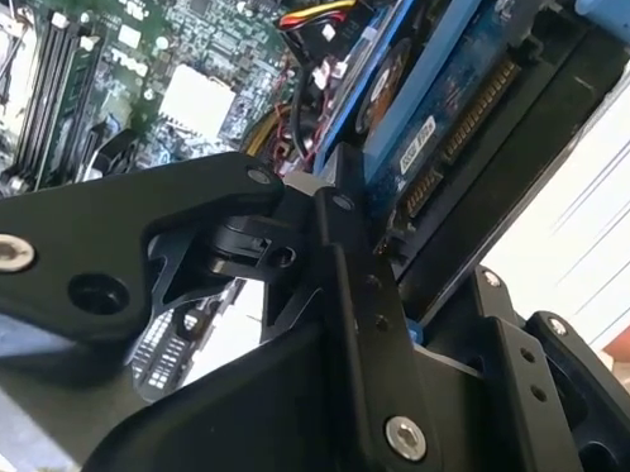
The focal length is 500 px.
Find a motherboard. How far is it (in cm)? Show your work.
Pixel: (163, 48)
Edge pixels: (36, 44), (278, 2)
Span in the image = sqrt((278 - 36)**2 + (44 - 2)**2) = 246 px
Physical span ~ 17.5 cm
Distance from the camera = focal length * physical span / span in the image = 500 * 17.5 / 246 = 35.6 cm
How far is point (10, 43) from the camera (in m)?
0.353
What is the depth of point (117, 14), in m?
0.343
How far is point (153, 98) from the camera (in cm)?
37.0
